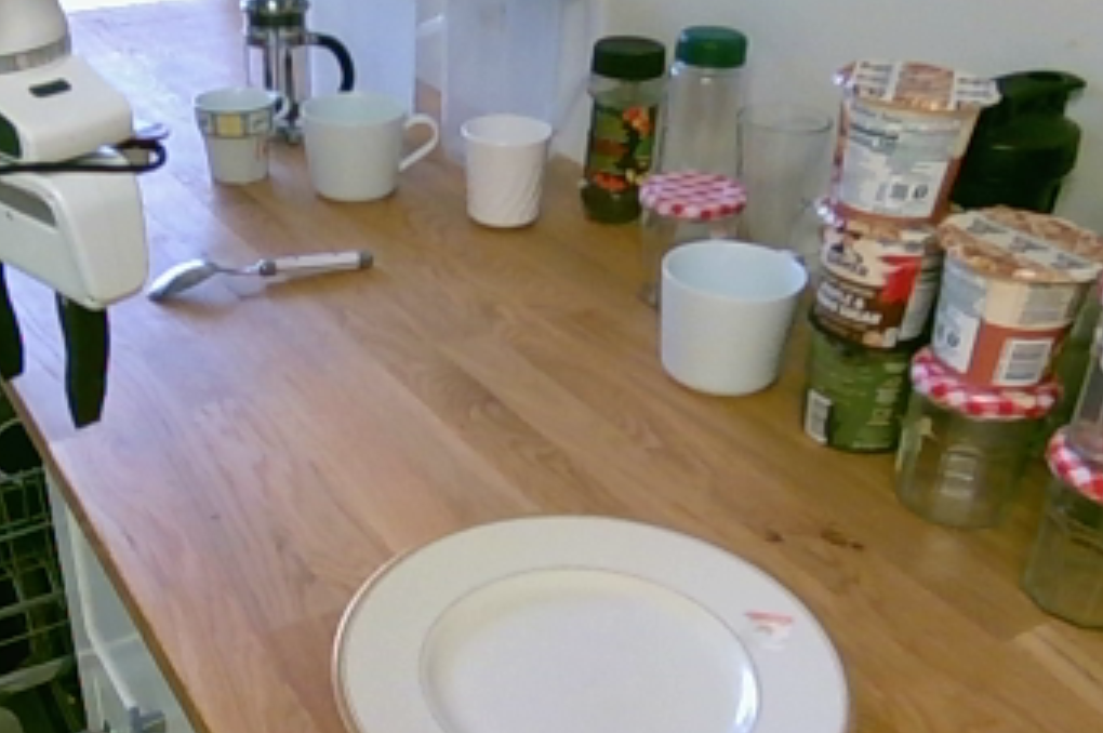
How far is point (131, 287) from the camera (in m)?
0.674
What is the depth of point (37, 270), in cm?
69.4
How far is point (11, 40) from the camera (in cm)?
63.5
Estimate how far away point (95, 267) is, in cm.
65.3
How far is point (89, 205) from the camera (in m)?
0.641
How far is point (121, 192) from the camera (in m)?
0.653
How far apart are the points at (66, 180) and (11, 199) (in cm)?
6.9
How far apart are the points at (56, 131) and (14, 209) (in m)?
0.077
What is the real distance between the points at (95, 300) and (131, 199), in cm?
5.6
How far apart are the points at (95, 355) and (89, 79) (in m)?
0.155
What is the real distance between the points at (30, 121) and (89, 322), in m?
0.127
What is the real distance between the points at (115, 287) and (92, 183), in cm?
5.5
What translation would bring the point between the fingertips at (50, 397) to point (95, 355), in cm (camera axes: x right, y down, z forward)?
4.2, -2.2, -5.7
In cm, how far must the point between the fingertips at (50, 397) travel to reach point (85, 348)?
7.9
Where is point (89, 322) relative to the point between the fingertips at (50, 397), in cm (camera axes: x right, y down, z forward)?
4.2, -3.9, -7.4
